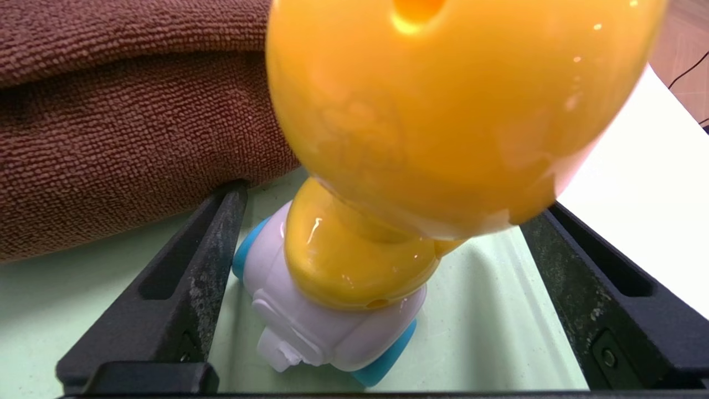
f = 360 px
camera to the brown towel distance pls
approx. 3.3 inches
